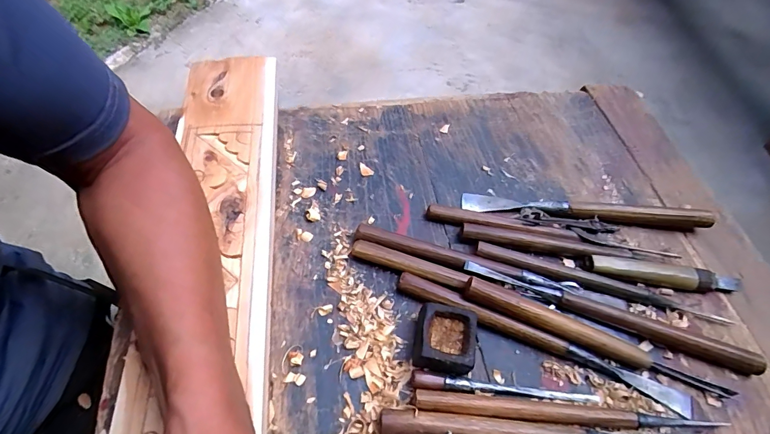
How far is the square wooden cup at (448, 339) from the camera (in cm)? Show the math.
Edge pixels: (446, 305), (446, 374)
True span ~ 5.6 cm
Apparent span = 374 - 305 = 69 px
Focal length ~ 390 px
Distance from the camera = focal length * true span / apparent span = 390 * 5.6 / 69 = 31.7 cm
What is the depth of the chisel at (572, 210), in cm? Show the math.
Edge pixels: (461, 202), (715, 220)
True span ~ 26.1 cm
Apparent span = sqrt((715 - 461)**2 + (220 - 202)**2) = 255 px
Distance from the camera = focal length * true span / apparent span = 390 * 26.1 / 255 = 39.9 cm
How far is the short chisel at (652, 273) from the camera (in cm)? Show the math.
Edge pixels: (585, 264), (740, 286)
True span ~ 14.6 cm
Apparent span = sqrt((740 - 585)**2 + (286 - 264)**2) = 157 px
Distance from the camera = focal length * true span / apparent span = 390 * 14.6 / 157 = 36.3 cm
